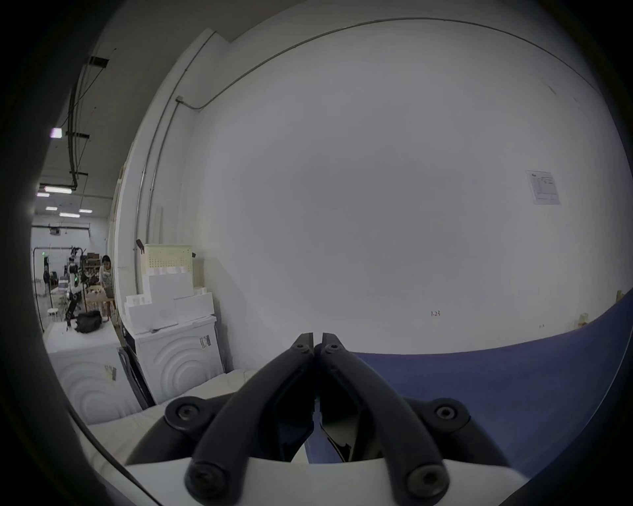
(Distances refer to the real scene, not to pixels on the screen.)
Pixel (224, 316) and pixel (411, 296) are 1203 millimetres apart.
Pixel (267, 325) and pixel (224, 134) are 1565 millimetres apart.
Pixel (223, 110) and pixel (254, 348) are 2136 millimetres apart.
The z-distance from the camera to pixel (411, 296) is 686 millimetres.
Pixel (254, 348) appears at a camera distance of 1060 millimetres.
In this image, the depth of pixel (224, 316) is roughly 1196 millimetres.
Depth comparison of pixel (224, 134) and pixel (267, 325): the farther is pixel (224, 134).
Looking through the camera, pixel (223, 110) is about 1354 millimetres away.
